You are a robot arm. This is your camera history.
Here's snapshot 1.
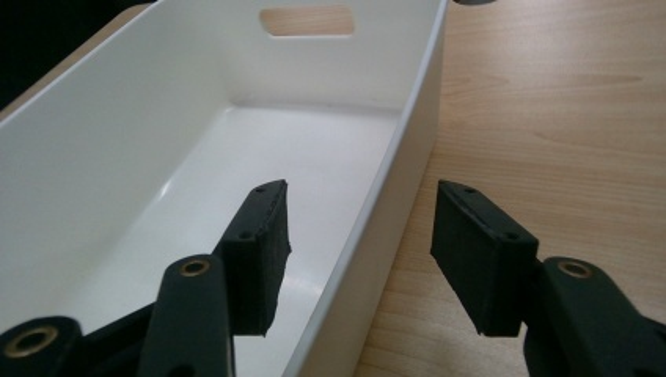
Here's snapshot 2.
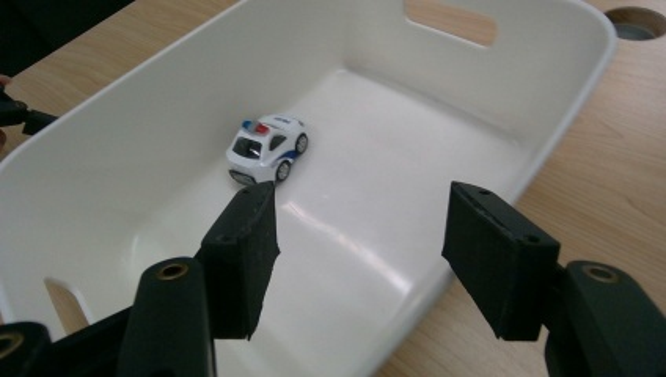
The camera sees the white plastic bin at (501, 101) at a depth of 23.3 cm.
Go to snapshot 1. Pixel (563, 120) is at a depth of 20.2 cm.
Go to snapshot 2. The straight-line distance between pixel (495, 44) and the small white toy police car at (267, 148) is 16.0 cm.
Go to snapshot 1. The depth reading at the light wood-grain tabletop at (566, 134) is 19.5 cm.
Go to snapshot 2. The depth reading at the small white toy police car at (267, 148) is 23.0 cm.
